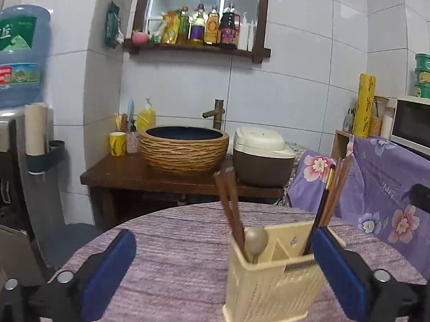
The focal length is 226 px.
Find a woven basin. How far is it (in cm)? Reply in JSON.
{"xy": [185, 151], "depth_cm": 79.6}
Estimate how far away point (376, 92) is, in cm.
110.8
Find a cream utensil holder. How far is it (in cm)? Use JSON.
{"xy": [271, 281], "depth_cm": 23.0}
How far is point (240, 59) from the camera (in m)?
1.119
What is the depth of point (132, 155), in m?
1.037
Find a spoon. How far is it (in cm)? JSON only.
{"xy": [257, 240], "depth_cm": 27.6}
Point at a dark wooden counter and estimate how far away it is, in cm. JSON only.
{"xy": [128, 177], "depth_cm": 79.5}
